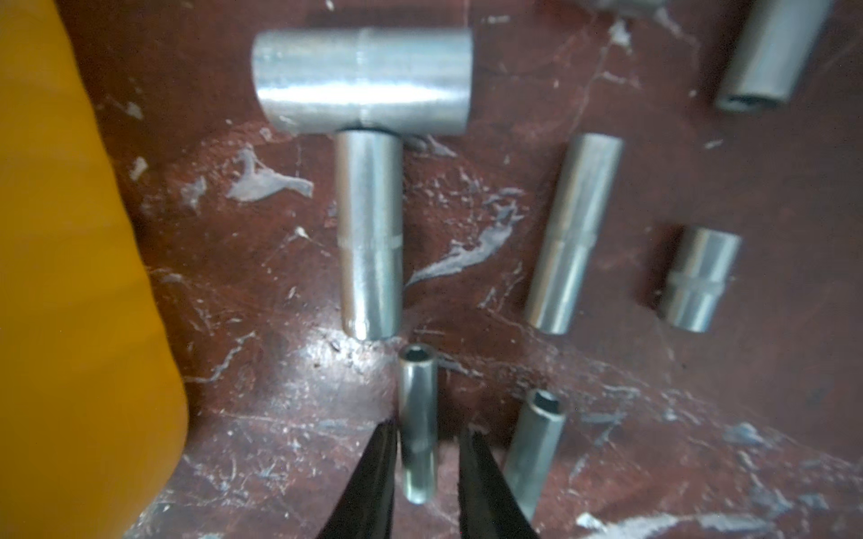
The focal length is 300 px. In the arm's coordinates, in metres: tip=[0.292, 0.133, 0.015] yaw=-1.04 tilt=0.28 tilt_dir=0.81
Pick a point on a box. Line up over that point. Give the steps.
Box: pixel (69, 280)
Going straight down, the gripper lands at: (426, 437)
Gap right in the image ≈ -0.087 m
Gap up in the image ≈ 0.049 m
Image right, in the arm's axes = (cos(yaw), sin(yaw)) = (cos(-1.04), sin(-1.04)) = (0.506, -0.862)
Image up, in the arm's axes = (-sin(yaw), cos(yaw)) = (0.862, 0.506)
Move = gap right · image right + gap up · image up = -0.087 · (0.506, -0.862) + 0.049 · (0.862, 0.506) = (-0.002, 0.100) m
Target = tip + move = (0.292, 0.133) + (-0.002, 0.100) = (0.290, 0.233) m
Distance to move = √((-0.002)² + 0.100²) = 0.100 m
Lined up before moving (within 0.02 m)? 0.100 ≥ 0.02, so no
